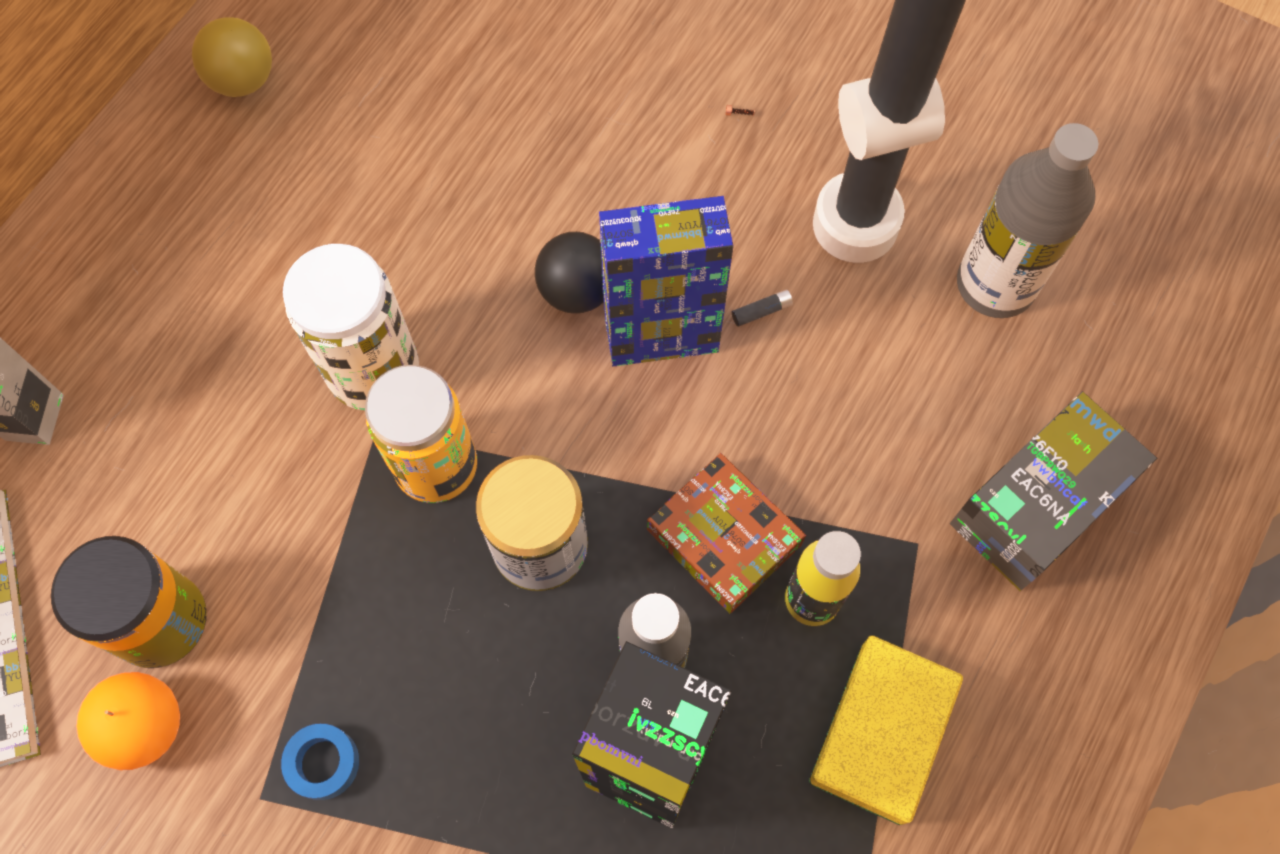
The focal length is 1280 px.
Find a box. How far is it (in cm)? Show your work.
Position in the image: (725, 532)
Edge pixels: (682, 488), (768, 575)
Apparent span = sqrt((768 - 682)^2 + (575 - 488)^2) = 122 px
Real span ≈ 9.3 cm
Depth = focal length * real span / apparent span = 1280 * 9.3 / 122 = 97.6 cm
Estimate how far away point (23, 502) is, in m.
1.010
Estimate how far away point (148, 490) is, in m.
1.013
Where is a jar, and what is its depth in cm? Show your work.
Position in the image: (347, 319)
Edge pixels: (305, 348), (394, 296)
Apparent span = sqrt((394 - 305)^2 + (348 - 296)^2) = 103 px
Real span ≈ 7.4 cm
Depth = focal length * real span / apparent span = 1280 * 7.4 / 103 = 92.0 cm
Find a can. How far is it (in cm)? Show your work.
Position in the image: (533, 522)
Edge pixels: (487, 541), (582, 503)
Apparent span = sqrt((582 - 487)^2 + (541 - 503)^2) = 102 px
Real span ≈ 7.0 cm
Depth = focal length * real span / apparent span = 1280 * 7.0 / 102 = 87.8 cm
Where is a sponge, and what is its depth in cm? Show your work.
Position in the image: (886, 731)
Edge pixels: (858, 806), (917, 655)
Apparent span = sqrt((917 - 858)^2 + (806 - 655)^2) = 162 px
Real span ≈ 11.6 cm
Depth = focal length * real span / apparent span = 1280 * 11.6 / 162 = 91.7 cm
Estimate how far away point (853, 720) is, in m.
0.915
